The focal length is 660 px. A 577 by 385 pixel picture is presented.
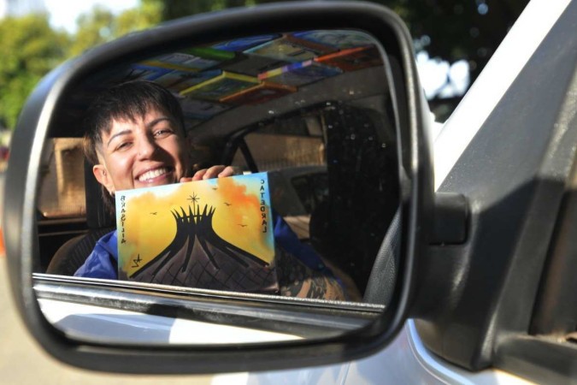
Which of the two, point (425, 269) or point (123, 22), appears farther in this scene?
point (123, 22)

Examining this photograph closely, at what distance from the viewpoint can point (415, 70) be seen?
45.7 inches

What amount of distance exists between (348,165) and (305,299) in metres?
0.81

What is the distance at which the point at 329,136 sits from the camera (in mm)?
2451

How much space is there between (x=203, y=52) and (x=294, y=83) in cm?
61

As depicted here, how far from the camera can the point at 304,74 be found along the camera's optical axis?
2.21 meters

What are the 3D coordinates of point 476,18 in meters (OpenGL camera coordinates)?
(2.17, 2.01, -7.56)

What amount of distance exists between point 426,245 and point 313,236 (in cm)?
127

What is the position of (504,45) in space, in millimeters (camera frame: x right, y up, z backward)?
(484, 328, -1466)

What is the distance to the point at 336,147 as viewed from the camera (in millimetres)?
2438

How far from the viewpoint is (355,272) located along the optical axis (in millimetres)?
2287

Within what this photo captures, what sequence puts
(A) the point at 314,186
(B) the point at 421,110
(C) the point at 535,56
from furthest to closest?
(A) the point at 314,186 → (C) the point at 535,56 → (B) the point at 421,110

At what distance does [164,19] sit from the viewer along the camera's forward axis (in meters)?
12.3

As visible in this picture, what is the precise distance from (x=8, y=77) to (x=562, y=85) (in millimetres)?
56813

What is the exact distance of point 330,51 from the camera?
2.00 metres

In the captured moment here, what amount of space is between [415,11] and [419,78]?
24.5 ft

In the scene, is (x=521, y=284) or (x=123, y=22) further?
(x=123, y=22)

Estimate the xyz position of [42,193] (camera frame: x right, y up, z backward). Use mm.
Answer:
(-535, -3, -1423)

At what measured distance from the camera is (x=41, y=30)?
57.1m

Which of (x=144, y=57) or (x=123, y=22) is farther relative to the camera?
(x=123, y=22)

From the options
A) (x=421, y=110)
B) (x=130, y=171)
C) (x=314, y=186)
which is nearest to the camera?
(x=421, y=110)

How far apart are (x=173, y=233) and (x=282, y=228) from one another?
0.43m

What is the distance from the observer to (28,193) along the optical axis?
1109 millimetres
